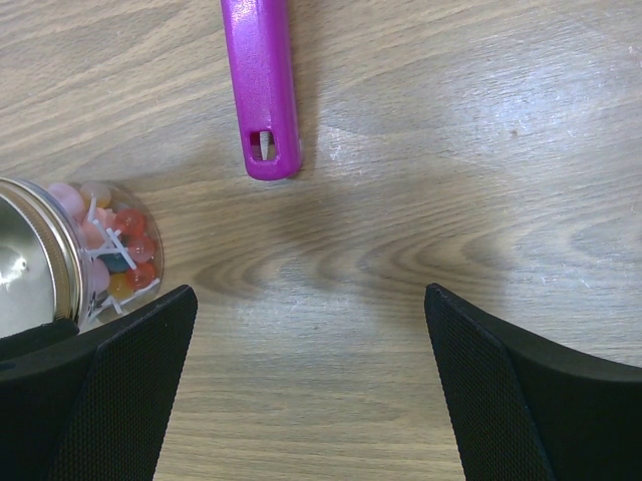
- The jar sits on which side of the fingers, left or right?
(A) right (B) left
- B
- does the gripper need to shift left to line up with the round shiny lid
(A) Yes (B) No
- A
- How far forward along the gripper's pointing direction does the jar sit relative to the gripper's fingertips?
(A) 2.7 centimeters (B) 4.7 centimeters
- A
